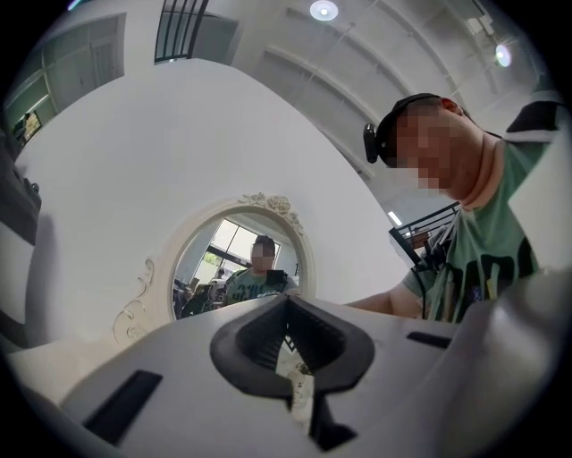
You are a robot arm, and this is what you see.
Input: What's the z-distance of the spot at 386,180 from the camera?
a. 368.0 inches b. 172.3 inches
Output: b
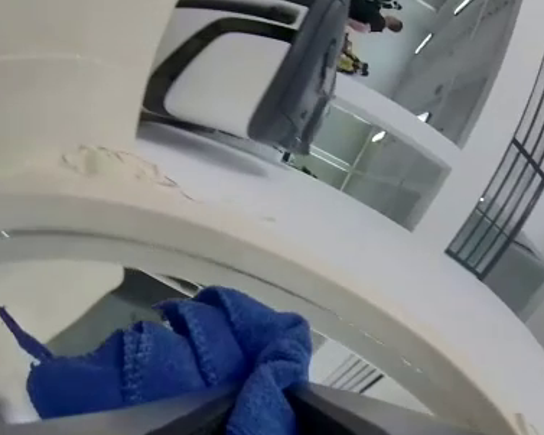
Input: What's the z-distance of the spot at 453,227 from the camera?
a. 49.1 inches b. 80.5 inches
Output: b
